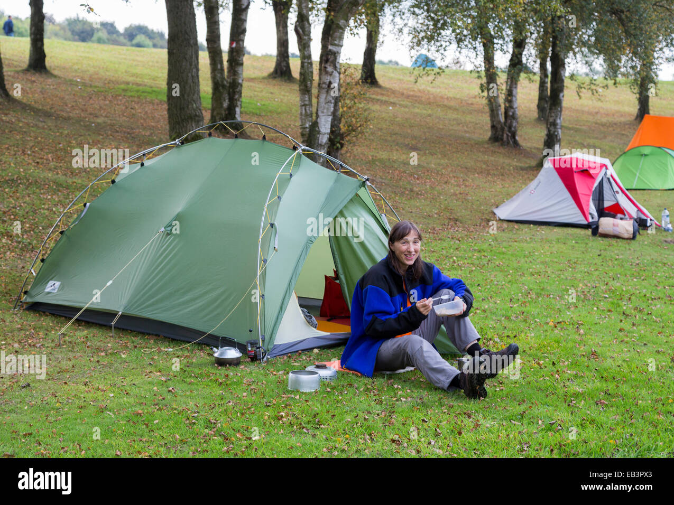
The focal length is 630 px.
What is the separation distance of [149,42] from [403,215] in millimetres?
72925

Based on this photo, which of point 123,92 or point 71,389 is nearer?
point 71,389

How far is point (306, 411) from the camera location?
4.95m

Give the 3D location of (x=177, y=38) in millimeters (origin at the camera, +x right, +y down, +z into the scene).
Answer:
(-3522, -4717, 13982)

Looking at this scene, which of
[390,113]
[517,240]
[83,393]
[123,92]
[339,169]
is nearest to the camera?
[83,393]

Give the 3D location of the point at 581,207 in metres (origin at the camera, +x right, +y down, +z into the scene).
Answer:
(5.65, -1.05, 14.70)

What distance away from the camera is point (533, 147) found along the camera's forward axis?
1004 inches

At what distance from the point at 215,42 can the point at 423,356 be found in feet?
38.1

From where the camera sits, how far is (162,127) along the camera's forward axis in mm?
18126

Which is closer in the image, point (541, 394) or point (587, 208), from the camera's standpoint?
point (541, 394)

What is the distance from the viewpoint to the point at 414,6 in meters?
15.4

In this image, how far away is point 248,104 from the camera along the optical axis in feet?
77.6

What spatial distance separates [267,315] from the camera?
6.56 m

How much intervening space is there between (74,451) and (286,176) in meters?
4.01

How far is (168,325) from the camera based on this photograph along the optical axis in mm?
7014

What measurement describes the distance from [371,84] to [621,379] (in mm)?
28142

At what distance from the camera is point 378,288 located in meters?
5.45

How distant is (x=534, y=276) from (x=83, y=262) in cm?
676

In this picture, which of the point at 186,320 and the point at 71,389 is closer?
the point at 71,389

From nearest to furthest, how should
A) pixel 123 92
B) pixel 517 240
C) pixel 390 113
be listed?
pixel 517 240 → pixel 123 92 → pixel 390 113

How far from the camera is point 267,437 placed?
4456 mm

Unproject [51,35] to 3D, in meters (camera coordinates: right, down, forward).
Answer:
(-35.17, -26.69, 77.90)

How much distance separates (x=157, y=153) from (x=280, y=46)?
56.3 ft
